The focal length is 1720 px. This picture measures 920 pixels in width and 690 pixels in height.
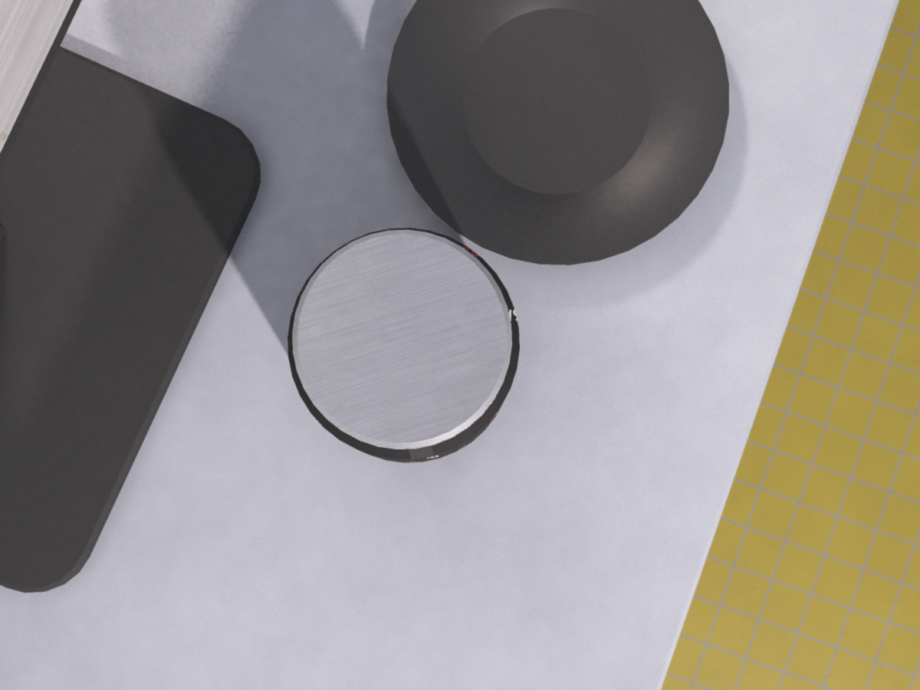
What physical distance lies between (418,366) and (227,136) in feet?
0.558

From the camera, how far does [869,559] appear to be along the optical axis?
151.5 cm

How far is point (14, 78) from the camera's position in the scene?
0.636 meters

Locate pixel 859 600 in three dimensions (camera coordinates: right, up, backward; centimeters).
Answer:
(35.1, -22.5, -151.2)

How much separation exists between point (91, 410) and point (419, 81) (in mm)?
199

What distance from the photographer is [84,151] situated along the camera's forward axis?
739 millimetres

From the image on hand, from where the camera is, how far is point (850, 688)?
1505mm

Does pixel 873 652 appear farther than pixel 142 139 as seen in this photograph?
Yes

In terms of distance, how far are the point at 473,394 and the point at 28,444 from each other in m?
0.214

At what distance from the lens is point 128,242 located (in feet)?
2.414

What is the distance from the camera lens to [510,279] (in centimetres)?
74.5

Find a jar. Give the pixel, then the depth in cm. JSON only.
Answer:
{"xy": [404, 344], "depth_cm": 63.0}

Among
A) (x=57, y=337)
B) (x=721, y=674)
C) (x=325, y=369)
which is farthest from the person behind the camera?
(x=721, y=674)

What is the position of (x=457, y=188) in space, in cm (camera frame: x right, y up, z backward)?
(-0.1, 6.7, -73.6)

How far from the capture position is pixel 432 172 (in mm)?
736

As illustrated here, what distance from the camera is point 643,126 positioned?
0.747 meters

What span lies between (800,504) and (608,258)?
0.828 m

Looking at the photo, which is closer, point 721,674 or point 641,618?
point 641,618
